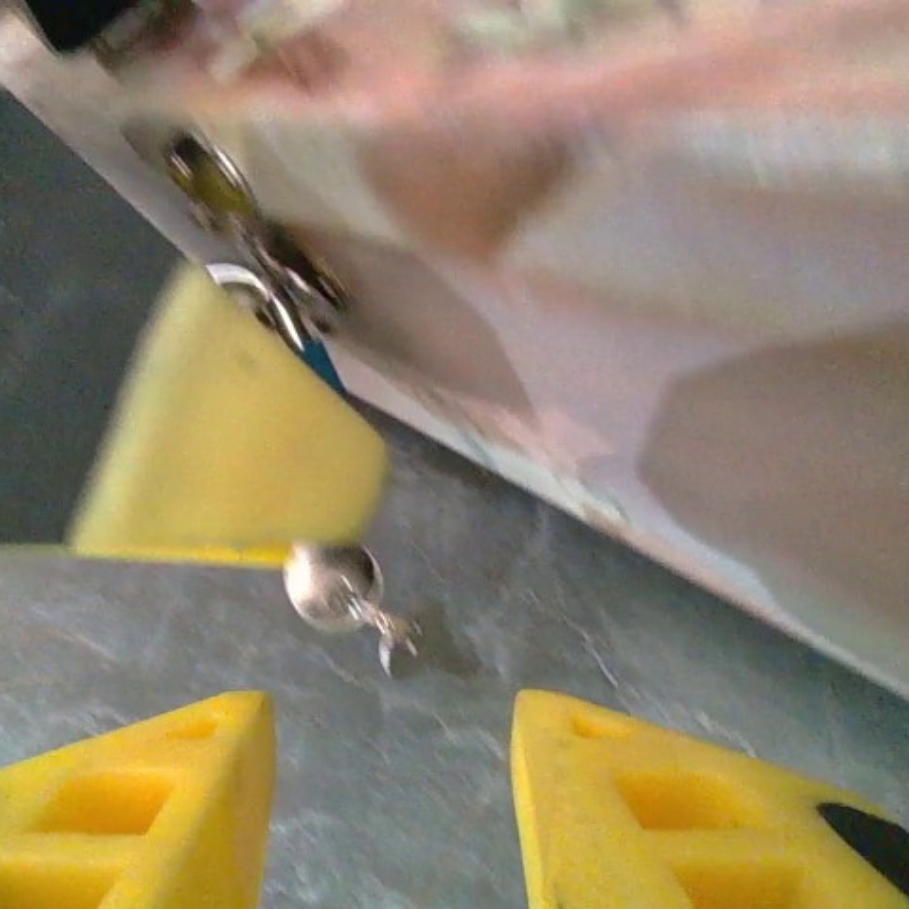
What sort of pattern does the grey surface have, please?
A mottled, streaky, stone-like pattern

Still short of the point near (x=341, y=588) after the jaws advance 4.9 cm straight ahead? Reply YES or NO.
NO.

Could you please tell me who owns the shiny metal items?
I can't tell from the photo.

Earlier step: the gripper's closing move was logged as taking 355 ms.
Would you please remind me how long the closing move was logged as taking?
355 ms

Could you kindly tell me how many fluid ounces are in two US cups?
16 US fluid ounces

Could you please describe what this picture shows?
Two yellow gripper fingers are over a dark grey surface, with a blurry yellow piece, some shiny metal items and a large pale pinkish sheet-like object beyond them.

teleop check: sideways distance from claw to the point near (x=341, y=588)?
0.8 cm left.

